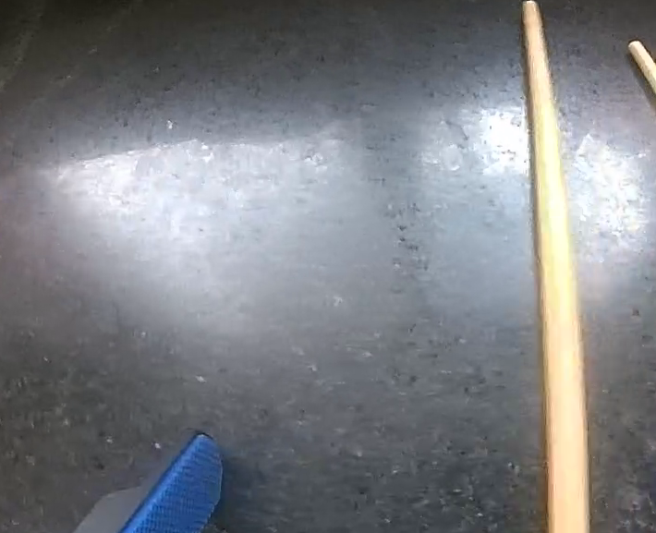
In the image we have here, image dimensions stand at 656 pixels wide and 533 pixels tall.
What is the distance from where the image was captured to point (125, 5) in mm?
193

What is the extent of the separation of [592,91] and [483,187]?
0.047m

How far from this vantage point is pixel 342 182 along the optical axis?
0.143 meters

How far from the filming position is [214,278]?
139 mm

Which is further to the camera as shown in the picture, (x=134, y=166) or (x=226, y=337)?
(x=134, y=166)

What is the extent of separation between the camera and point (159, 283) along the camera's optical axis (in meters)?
0.141

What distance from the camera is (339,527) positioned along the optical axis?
111 mm

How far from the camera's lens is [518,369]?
4.60 inches

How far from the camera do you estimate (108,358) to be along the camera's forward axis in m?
0.135

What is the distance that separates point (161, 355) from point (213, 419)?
0.83 inches

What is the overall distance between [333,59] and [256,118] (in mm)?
29

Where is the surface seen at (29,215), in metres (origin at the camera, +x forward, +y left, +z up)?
(0.159, 0.094, 0.015)

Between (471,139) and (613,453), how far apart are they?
0.281ft

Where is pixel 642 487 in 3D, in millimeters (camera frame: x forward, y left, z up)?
(101, -65, -48)

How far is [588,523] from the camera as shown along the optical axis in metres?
0.100

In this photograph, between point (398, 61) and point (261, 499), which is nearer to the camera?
point (261, 499)

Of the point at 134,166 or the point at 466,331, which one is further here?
the point at 134,166
